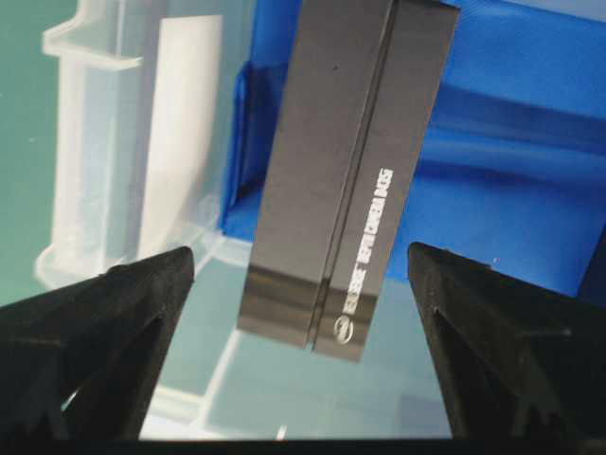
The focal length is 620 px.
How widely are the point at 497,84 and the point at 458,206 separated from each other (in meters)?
0.064

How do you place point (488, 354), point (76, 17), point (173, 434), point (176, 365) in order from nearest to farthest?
1. point (488, 354)
2. point (76, 17)
3. point (173, 434)
4. point (176, 365)

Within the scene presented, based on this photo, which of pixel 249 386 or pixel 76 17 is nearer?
pixel 76 17

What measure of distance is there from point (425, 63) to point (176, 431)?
15.7 centimetres

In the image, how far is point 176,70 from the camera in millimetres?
221

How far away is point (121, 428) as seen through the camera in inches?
4.74

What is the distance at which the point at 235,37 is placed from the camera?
0.911 feet

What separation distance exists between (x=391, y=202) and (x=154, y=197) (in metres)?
0.089

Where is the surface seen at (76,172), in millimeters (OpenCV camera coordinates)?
(-70, -20, 194)

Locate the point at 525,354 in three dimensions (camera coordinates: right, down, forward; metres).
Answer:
(0.033, 0.017, 0.088)

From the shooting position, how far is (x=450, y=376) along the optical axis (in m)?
0.131

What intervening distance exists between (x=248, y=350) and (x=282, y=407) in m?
0.034

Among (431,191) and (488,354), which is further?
(431,191)

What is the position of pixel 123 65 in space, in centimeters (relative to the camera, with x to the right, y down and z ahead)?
(-5.2, -5.1, 18.3)

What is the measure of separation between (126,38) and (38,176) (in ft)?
0.744

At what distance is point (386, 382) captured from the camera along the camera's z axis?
31.4 centimetres

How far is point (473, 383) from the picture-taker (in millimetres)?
127

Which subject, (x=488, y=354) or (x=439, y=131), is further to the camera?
(x=439, y=131)

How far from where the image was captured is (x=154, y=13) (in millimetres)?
194

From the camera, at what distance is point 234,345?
0.898 ft

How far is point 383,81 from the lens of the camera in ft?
0.710

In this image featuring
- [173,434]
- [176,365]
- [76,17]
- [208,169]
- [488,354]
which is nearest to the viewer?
[488,354]

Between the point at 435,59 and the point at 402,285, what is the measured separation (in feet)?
0.538
